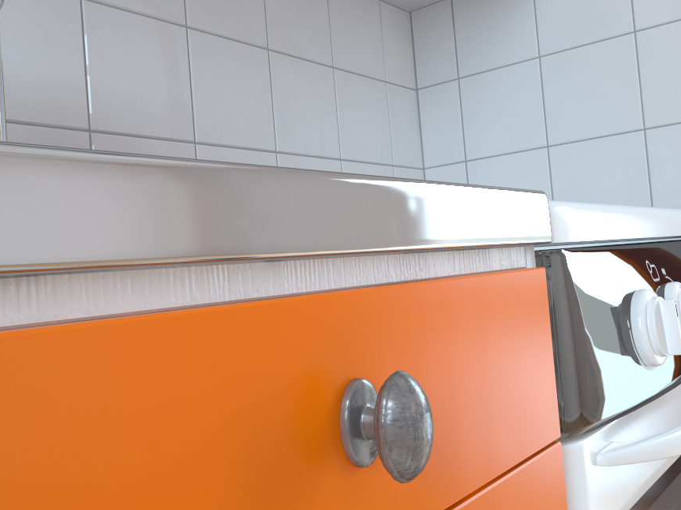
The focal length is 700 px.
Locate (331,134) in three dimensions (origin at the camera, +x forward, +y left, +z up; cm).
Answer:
(137, 2, 24)

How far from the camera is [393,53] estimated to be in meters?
1.57

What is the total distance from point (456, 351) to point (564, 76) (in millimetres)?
1223

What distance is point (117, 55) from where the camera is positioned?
99 cm

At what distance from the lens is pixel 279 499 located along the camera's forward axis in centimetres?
24

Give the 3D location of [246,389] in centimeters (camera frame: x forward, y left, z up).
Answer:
(23, 3, -4)

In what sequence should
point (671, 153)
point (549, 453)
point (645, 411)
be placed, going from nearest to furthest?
point (549, 453), point (645, 411), point (671, 153)

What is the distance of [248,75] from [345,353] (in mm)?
1004

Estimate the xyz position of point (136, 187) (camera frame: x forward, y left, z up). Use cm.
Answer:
(20, 6, 2)

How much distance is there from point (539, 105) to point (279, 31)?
0.56 m

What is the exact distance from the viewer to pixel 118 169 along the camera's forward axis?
7.7 inches

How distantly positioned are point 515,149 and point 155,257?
4.51 ft

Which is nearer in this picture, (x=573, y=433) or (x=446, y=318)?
(x=446, y=318)

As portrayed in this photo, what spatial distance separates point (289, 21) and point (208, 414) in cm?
119

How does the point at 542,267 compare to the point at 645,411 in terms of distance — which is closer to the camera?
the point at 542,267

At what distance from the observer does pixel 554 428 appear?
421 mm

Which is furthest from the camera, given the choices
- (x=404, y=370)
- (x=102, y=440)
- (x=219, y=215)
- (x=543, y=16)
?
(x=543, y=16)

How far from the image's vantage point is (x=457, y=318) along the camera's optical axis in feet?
1.12

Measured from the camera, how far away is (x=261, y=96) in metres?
1.22

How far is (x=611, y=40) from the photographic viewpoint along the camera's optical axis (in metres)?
1.36

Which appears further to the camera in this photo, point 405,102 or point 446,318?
point 405,102

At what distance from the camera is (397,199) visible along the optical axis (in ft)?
1.00

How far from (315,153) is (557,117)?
51cm
